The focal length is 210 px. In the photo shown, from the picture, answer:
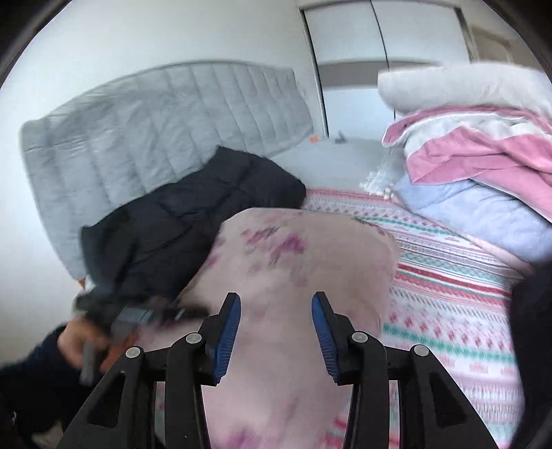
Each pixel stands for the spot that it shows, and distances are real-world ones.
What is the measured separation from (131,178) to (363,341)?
786 mm

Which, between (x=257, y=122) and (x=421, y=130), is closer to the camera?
(x=421, y=130)

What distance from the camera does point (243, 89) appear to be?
0.961 m

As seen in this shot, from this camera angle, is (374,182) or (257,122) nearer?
(374,182)

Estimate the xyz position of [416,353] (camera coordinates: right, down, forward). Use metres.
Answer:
(0.055, 0.044, 0.061)

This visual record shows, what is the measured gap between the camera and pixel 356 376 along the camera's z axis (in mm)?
63

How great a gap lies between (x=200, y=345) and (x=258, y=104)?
1.312 m

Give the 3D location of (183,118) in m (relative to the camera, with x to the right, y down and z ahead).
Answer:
(-0.383, -0.508, 0.717)

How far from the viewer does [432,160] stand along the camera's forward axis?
0.946ft

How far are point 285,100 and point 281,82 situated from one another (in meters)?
0.159

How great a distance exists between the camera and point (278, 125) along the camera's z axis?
124.3 centimetres

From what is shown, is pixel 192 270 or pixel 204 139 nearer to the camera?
pixel 192 270

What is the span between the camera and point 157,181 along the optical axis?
0.682m

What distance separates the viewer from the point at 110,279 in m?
0.351

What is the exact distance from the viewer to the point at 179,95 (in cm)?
66.6

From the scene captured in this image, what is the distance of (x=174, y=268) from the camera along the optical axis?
405 mm

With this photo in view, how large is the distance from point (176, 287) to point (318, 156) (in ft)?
3.284
